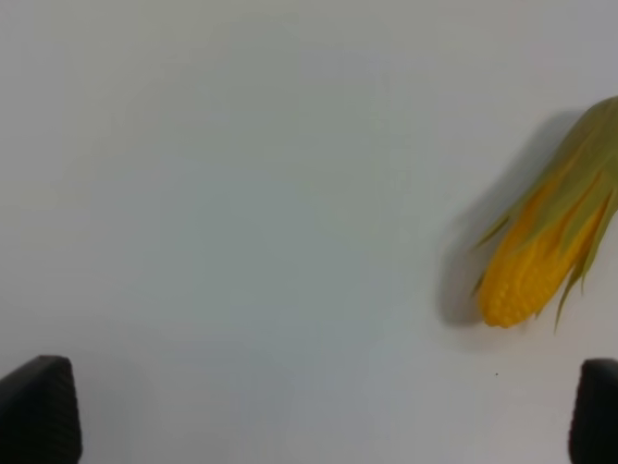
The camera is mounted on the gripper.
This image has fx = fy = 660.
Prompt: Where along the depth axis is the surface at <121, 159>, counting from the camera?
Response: 0.410 metres

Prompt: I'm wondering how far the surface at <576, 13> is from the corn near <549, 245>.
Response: 0.219 metres

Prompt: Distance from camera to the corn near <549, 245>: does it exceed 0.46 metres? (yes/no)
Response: no

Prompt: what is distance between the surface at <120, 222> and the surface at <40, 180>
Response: 0.058 metres

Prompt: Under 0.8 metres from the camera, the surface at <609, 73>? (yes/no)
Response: yes

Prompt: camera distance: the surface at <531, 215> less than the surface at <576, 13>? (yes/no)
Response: yes

